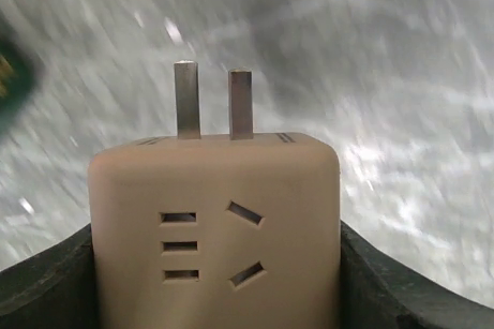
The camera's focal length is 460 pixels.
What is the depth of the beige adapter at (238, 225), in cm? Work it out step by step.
Real size ≈ 5.5 cm
Opposite edges: (92, 230), (339, 223)
Size in pixels = sqrt((339 - 92)^2 + (230 - 223)^2) = 247 px
Distance from the camera = focal length * real size / size in pixels = 460 * 5.5 / 247 = 10.2 cm
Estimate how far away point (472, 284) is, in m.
0.227
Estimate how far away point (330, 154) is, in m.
0.103
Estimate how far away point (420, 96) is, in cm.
18.6
